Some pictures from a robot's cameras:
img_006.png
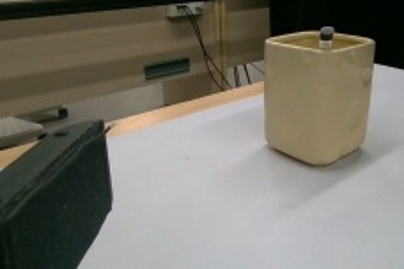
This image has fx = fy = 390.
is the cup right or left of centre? right
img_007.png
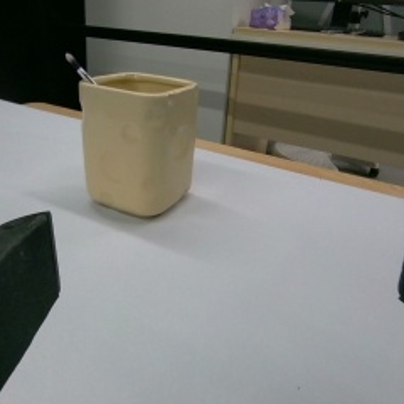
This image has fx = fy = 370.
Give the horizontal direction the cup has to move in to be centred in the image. right
